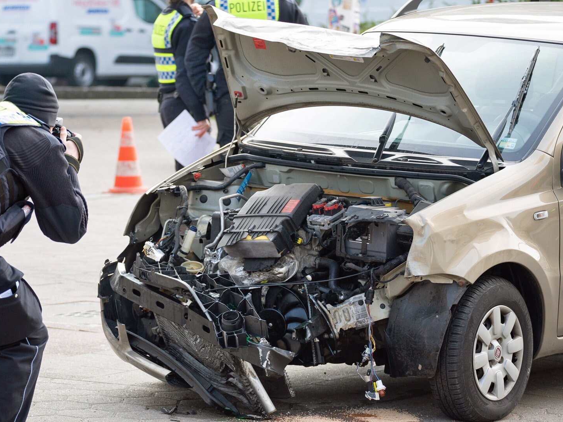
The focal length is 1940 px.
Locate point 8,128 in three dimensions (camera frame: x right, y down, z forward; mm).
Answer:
(-1054, -319, 7479)

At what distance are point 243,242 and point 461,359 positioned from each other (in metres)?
1.23

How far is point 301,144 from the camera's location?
10.4 m

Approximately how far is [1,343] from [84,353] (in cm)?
399

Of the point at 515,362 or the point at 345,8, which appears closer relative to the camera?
the point at 515,362

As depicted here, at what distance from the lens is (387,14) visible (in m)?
41.2

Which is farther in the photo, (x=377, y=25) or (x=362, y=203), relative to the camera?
(x=377, y=25)

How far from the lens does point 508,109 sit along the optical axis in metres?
9.54

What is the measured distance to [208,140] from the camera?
653 inches

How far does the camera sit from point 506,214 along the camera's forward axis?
8556 millimetres

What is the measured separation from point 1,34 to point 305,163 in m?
32.8

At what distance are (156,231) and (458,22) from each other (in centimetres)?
210

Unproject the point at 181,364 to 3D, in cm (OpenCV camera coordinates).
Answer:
(-47, 72, 914)

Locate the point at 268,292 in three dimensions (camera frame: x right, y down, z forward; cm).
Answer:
(-6, 37, 888)

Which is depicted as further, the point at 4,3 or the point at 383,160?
the point at 4,3

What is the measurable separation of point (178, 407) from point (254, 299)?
0.85 metres

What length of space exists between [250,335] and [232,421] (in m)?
0.59

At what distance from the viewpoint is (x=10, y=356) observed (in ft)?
24.4

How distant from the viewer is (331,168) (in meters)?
9.72

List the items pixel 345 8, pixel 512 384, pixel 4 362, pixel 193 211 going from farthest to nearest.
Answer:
1. pixel 345 8
2. pixel 193 211
3. pixel 512 384
4. pixel 4 362

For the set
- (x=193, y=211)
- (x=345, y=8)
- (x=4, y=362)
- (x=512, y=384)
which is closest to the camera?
(x=4, y=362)

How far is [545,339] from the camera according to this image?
9.10 metres

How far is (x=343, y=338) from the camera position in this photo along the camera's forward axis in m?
8.74
